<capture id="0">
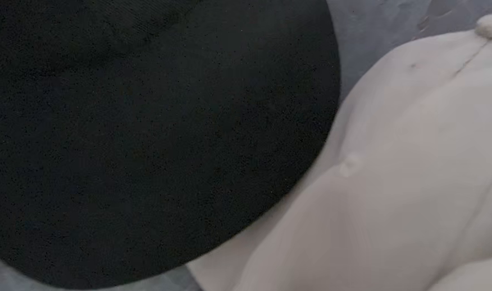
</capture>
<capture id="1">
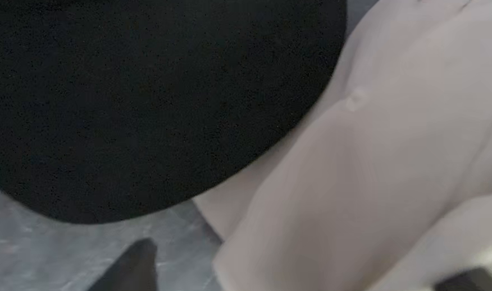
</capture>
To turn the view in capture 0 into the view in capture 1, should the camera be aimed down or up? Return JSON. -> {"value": "down"}
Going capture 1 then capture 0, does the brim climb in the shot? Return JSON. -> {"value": "no"}
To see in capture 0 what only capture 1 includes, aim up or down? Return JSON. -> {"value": "down"}
